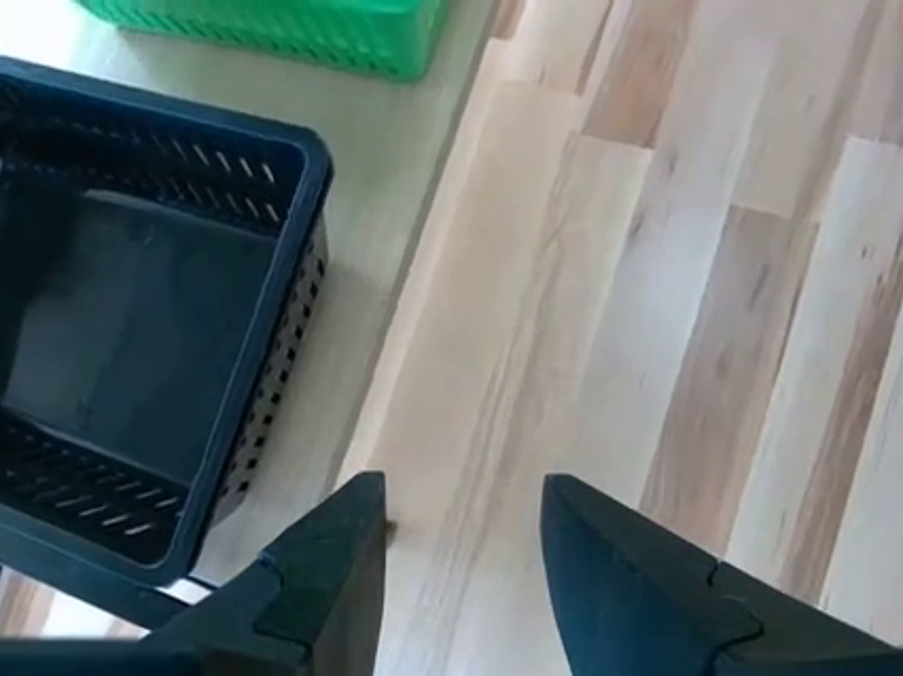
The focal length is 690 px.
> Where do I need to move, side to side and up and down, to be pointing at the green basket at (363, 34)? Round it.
0.03 m to the left / 0.08 m up
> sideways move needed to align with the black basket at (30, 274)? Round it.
0.14 m to the left
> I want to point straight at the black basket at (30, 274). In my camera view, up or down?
up
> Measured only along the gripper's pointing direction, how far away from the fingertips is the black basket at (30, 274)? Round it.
0.14 m
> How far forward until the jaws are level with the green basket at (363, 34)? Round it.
0.13 m
